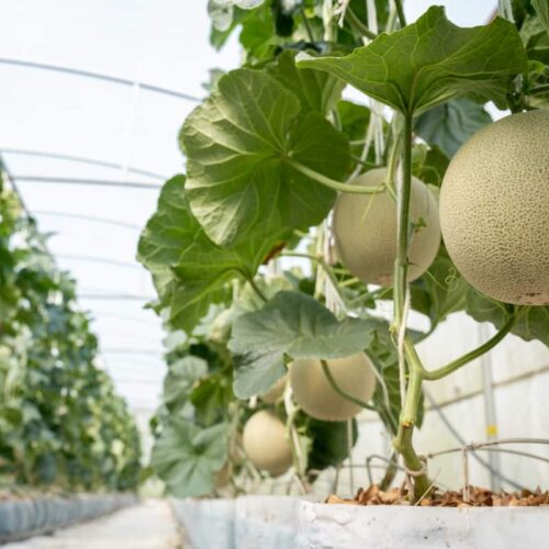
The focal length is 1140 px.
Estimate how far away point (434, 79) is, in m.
1.122
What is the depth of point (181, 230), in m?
1.641
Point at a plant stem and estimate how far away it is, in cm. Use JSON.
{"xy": [400, 321], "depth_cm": 115.4}
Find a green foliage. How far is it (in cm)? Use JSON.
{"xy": [433, 64], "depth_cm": 109.0}
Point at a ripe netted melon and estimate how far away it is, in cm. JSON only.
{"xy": [380, 231], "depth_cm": 132.9}
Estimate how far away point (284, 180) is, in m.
1.486
